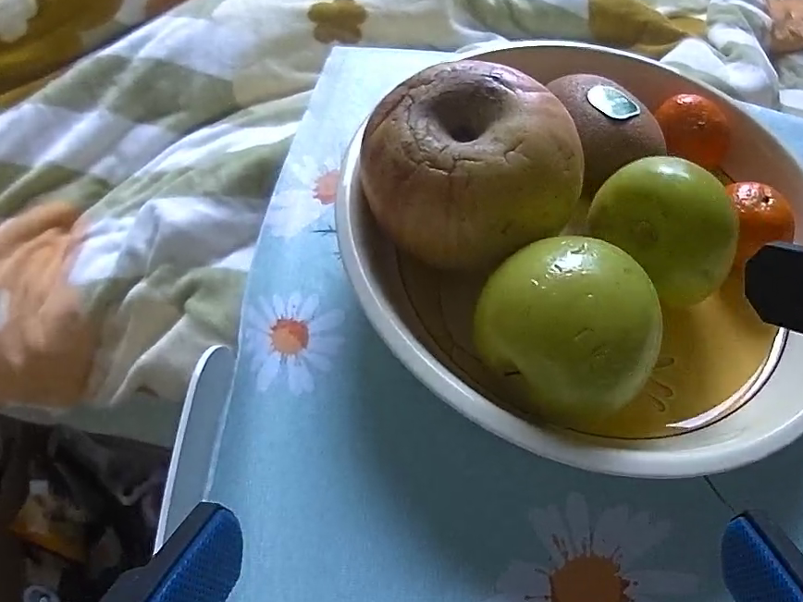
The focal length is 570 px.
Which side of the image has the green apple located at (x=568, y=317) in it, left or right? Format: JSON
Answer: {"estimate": "right"}
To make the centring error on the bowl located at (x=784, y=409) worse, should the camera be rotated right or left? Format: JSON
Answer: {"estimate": "left"}
